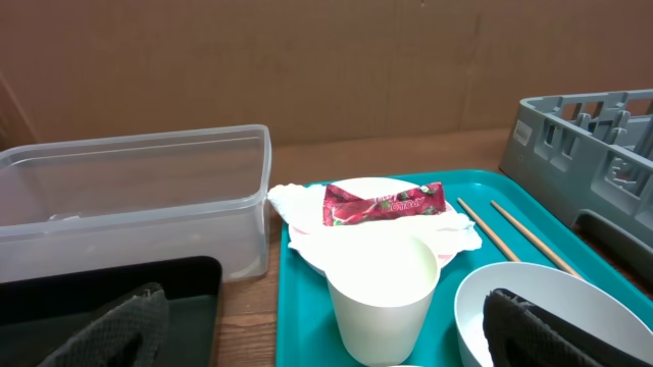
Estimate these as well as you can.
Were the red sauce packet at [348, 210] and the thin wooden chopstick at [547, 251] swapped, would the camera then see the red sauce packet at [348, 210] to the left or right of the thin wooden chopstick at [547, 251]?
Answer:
right
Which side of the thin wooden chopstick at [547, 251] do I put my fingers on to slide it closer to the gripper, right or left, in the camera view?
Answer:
right
